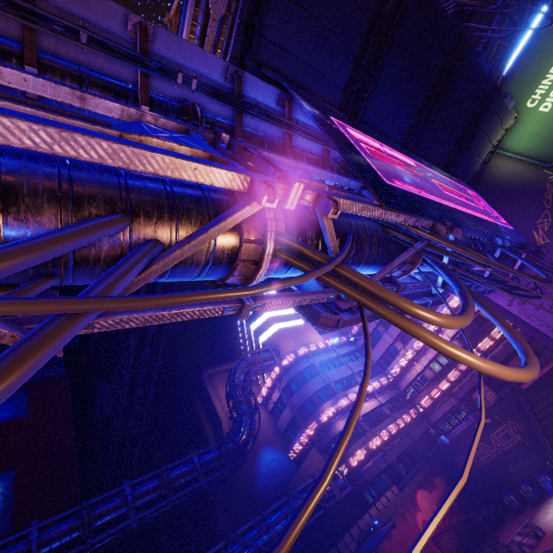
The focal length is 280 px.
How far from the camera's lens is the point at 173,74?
5.73 metres

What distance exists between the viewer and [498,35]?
9.54 metres

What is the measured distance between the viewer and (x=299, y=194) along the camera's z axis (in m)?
3.48

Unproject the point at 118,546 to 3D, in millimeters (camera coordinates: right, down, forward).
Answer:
(-17439, 29861, 30578)

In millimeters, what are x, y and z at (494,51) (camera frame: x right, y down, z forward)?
(14129, -14577, 17906)

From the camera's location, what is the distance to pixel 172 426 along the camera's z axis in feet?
171

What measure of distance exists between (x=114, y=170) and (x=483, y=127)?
18.0m

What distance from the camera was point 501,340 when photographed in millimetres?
28422

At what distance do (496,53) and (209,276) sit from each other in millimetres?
25177

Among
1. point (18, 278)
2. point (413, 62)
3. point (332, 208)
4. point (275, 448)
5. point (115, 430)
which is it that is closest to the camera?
point (18, 278)

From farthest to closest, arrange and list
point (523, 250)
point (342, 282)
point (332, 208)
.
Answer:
point (523, 250)
point (342, 282)
point (332, 208)

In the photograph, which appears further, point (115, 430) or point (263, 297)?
point (115, 430)

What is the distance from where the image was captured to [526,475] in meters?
23.6

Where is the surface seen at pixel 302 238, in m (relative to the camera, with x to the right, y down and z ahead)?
(0.43, -0.63, 4.50)

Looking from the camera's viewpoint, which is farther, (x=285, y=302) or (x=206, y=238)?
(x=285, y=302)

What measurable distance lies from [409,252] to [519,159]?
665 inches

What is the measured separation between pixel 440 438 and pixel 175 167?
38.7 m

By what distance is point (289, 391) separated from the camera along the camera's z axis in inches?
1336

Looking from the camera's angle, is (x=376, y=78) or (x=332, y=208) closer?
(x=332, y=208)

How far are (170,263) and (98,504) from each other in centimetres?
2492

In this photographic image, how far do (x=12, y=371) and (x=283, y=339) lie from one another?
123ft

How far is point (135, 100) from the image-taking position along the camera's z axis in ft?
16.2

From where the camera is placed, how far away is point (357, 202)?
4.33m
